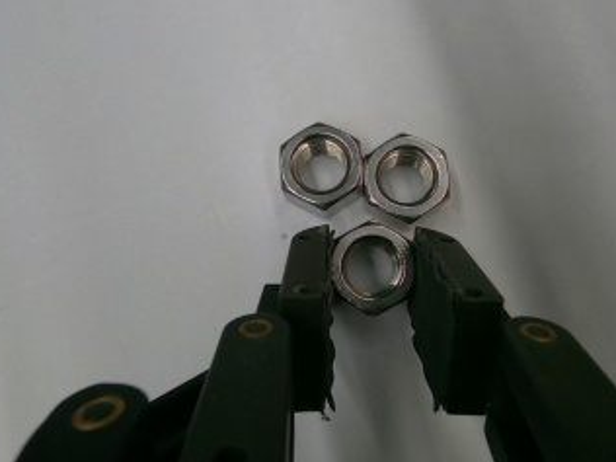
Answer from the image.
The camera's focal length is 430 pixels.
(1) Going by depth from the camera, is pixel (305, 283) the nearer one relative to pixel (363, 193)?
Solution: Yes.
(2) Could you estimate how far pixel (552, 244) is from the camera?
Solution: 4.3 inches.
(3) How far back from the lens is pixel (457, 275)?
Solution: 2.8 inches.
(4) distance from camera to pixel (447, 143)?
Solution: 4.6 inches.
